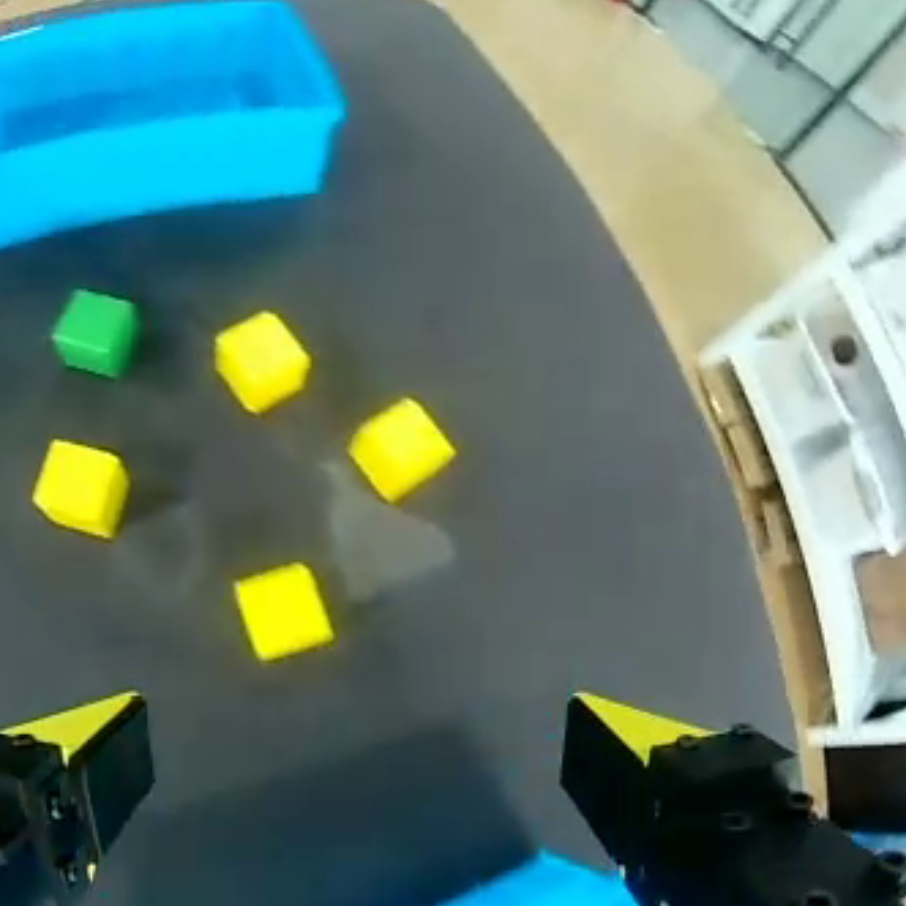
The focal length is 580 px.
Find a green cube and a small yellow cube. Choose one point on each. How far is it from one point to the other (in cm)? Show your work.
Green cube: pixel (96, 328), depth ≈ 24.1 cm
Small yellow cube: pixel (285, 615), depth ≈ 22.0 cm
Gap in the image plane ≈ 15.9 cm
Depth gap = 24.1 - 22.0 = 2.1 cm
Straight-line distance = sqrt(gap in the image plane^2 + depth gap^2) = sqrt(15.9^2 + 2.1^2) = 16.0 cm
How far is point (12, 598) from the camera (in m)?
0.222
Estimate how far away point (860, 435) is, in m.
0.993
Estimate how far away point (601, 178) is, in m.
1.498
